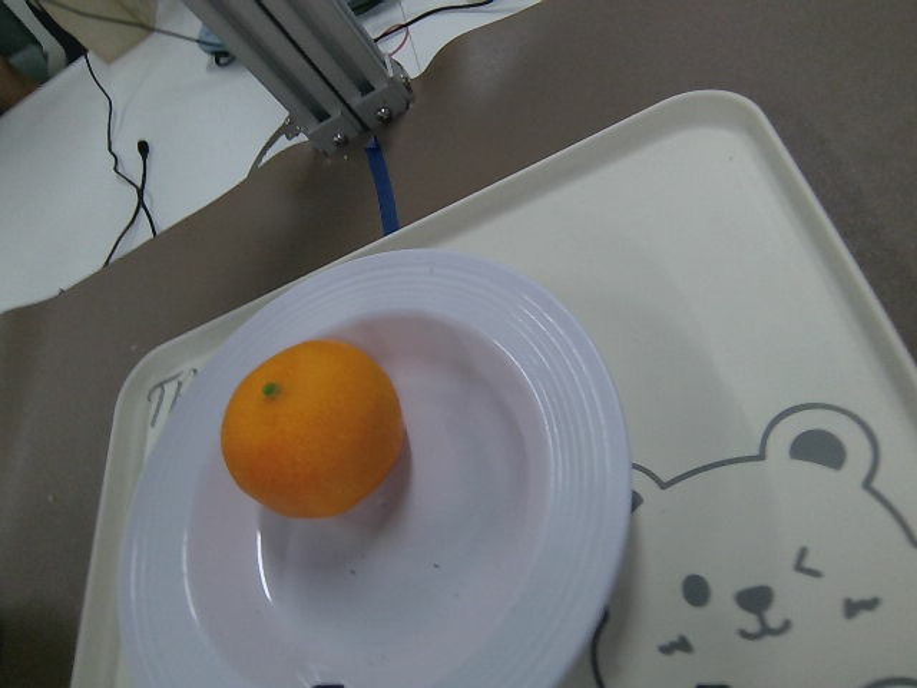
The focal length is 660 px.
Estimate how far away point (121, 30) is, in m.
0.994
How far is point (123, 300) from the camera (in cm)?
46.9
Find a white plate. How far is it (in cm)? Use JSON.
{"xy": [469, 576], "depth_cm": 24.5}
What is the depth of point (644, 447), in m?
0.250
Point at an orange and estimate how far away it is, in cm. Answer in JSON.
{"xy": [313, 426], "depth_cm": 23.5}
